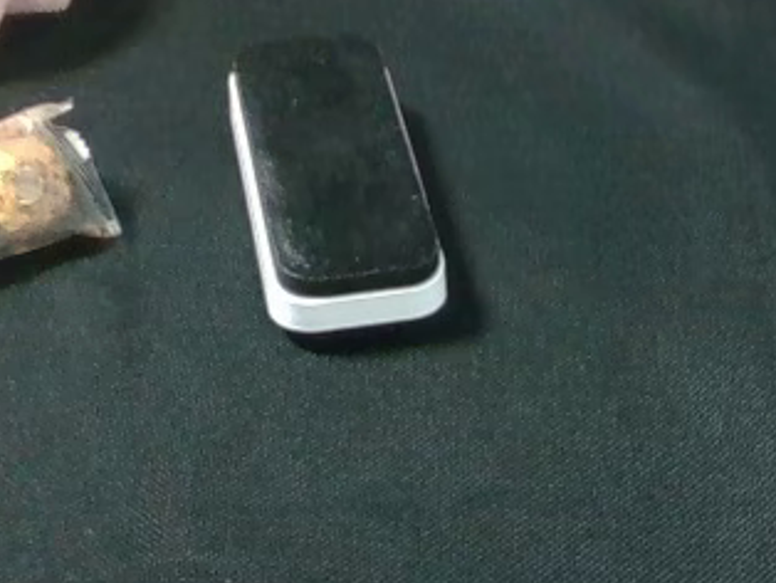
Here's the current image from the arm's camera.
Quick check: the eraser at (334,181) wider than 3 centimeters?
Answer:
yes
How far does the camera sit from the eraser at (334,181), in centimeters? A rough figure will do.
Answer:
50 centimeters
